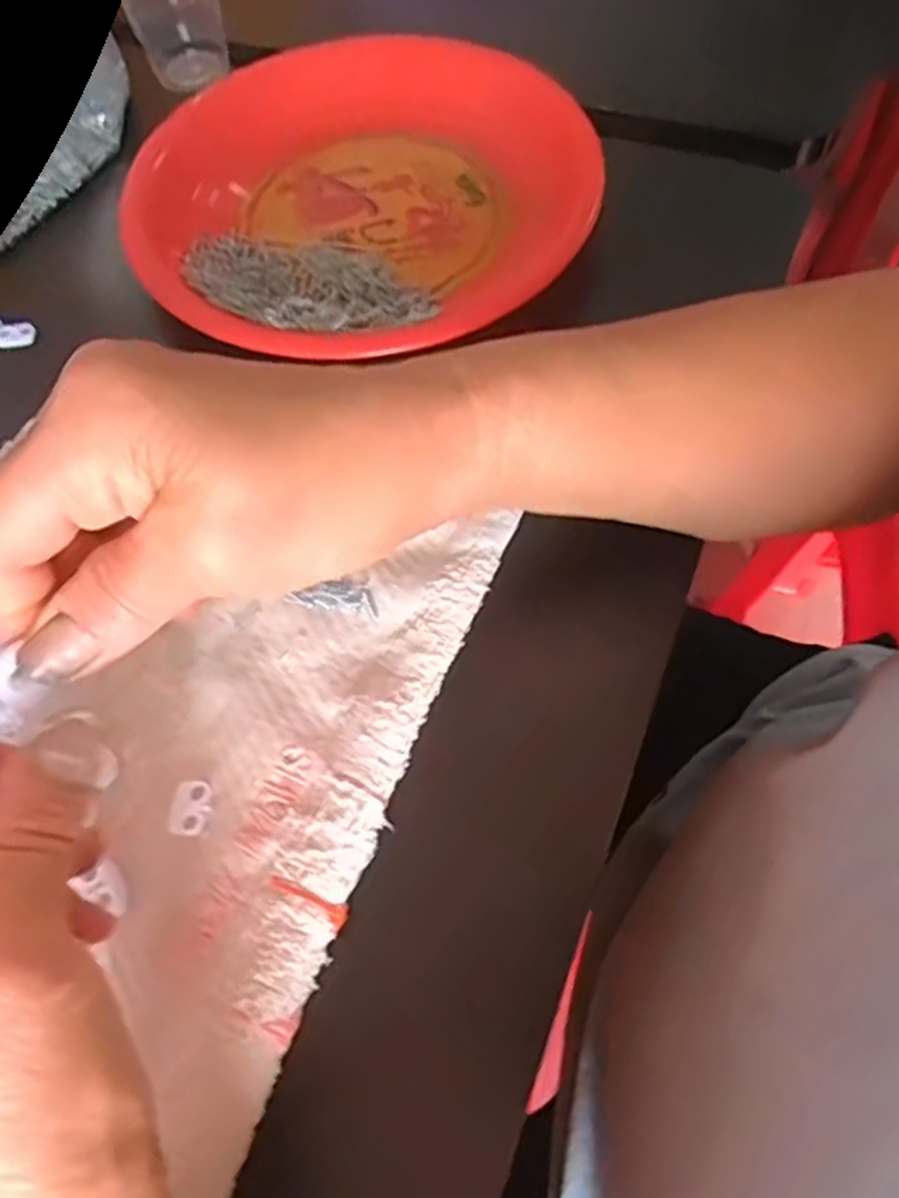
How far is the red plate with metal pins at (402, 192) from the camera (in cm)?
41.7
